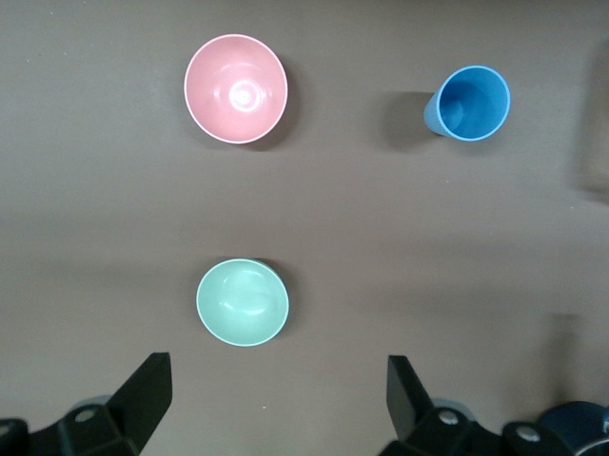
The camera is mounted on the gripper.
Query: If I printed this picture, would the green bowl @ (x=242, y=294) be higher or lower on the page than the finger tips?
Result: Higher.
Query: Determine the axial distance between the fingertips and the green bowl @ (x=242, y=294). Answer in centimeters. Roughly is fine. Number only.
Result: 41
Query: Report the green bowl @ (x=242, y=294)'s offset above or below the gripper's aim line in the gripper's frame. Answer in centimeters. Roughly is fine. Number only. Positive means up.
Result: -9
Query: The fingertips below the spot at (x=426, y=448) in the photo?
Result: No.
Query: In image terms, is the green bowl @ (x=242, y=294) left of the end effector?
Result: Yes.
